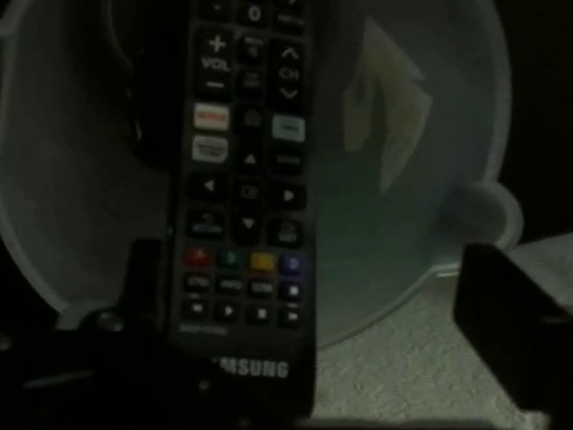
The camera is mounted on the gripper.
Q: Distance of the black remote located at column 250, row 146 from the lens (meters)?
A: 0.191 m
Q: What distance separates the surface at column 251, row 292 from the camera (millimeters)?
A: 181 mm
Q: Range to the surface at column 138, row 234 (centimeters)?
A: 22.1 cm
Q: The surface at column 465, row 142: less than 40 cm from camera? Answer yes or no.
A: yes
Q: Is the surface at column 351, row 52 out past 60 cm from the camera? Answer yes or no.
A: no
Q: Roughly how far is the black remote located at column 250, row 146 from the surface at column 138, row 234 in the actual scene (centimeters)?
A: 5.5 cm
